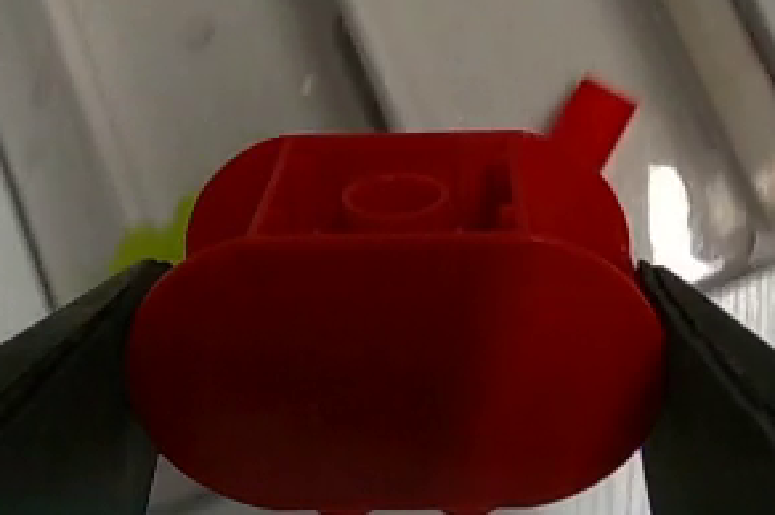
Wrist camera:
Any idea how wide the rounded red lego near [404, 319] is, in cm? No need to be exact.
About 6cm.
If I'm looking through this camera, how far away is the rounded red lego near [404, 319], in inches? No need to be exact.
About 5in.
